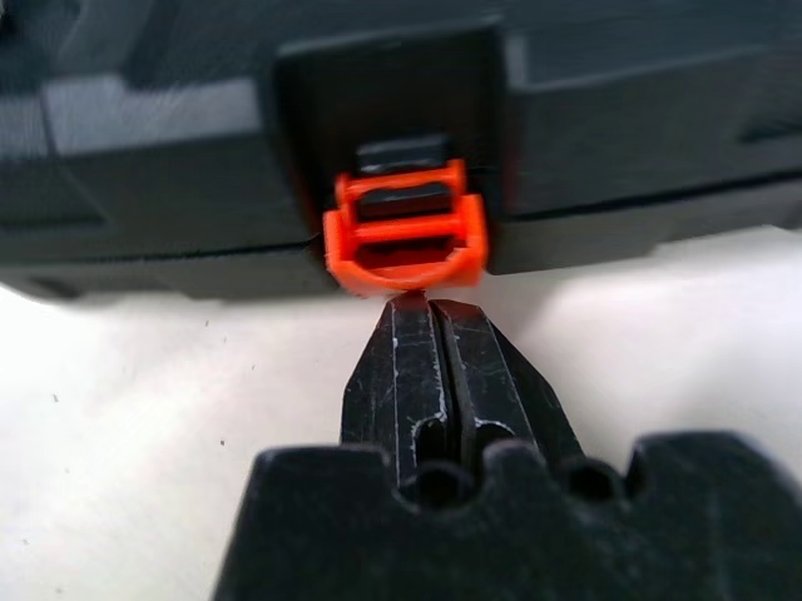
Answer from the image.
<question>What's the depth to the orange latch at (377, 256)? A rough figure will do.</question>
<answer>90 millimeters from the camera.</answer>
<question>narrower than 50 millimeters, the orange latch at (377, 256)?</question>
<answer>yes</answer>
